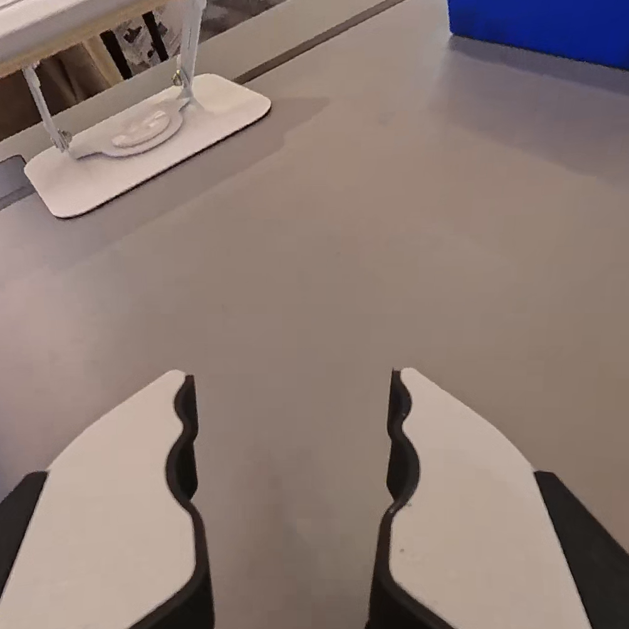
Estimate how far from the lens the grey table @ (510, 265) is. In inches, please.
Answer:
11.4 inches.
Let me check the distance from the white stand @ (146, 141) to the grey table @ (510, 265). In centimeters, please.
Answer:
36.5 centimeters.
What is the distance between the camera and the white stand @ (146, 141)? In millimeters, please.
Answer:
506 millimeters.
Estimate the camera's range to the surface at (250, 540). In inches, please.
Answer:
7.8 inches.
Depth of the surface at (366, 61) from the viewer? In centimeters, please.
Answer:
54.4 centimeters.
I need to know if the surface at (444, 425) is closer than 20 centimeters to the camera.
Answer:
Yep.
